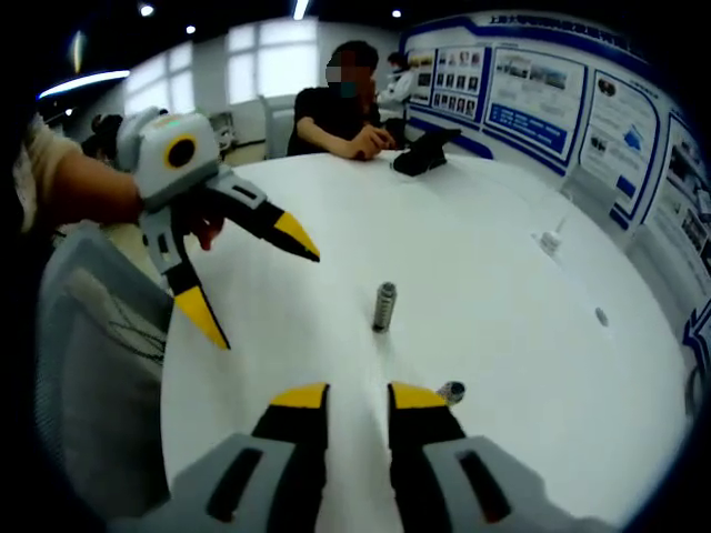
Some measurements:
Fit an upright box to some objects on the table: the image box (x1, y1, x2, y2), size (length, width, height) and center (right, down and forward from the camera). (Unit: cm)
- silver metal cylinder: [372, 282, 397, 332]; [1.4, 0.9, 5.6]; [2.4, 3.8, 19.3] cm

